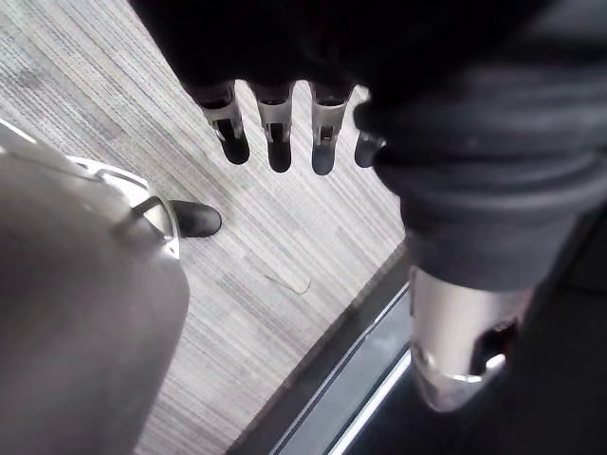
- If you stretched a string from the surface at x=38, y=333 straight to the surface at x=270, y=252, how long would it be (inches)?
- Roughly 19.5 in in a straight line.
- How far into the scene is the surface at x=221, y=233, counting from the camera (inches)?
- Maybe 23.5 in.
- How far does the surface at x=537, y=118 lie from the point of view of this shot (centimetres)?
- Maybe 5.0 cm.
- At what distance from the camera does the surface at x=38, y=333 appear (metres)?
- 0.136 m or so.
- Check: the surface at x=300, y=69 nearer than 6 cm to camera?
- no
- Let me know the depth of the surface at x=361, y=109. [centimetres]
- Looks like 7.0 cm.
